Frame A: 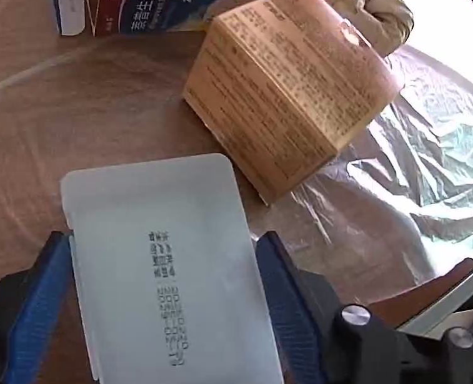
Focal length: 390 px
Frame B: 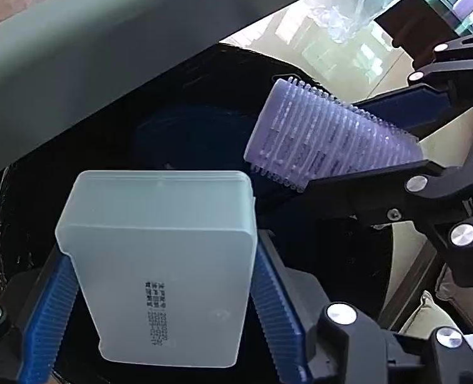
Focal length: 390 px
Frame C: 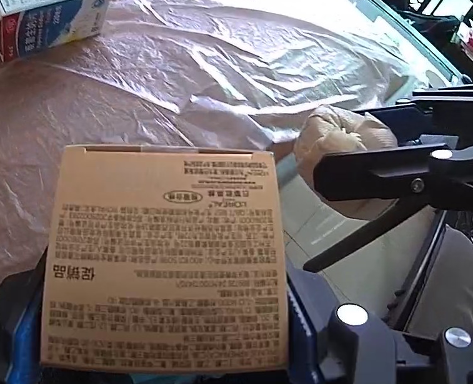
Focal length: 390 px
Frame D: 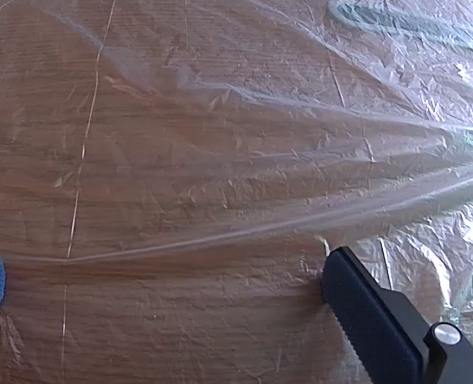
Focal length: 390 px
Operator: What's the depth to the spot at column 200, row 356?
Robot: 4.0 inches
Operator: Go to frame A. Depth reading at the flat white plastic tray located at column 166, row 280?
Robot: 4.0 inches
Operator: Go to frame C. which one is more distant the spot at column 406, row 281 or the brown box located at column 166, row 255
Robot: The spot at column 406, row 281
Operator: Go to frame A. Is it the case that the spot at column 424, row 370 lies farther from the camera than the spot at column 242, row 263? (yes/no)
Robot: No
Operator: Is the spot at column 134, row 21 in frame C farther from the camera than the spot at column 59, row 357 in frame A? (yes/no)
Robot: Yes
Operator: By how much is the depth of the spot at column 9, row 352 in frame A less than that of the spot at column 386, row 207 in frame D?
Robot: 2.9 inches
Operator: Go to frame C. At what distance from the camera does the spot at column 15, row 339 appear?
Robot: 2.6 inches
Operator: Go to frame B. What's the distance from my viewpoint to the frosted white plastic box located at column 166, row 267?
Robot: 3.8 inches
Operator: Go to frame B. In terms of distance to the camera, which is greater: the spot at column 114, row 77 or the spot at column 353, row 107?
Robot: The spot at column 353, row 107
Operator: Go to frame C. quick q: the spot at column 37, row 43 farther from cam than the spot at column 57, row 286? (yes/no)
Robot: Yes
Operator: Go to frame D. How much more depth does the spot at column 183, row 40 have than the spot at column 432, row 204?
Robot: 0.9 inches
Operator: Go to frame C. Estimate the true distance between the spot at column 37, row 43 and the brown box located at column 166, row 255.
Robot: 7.6 inches
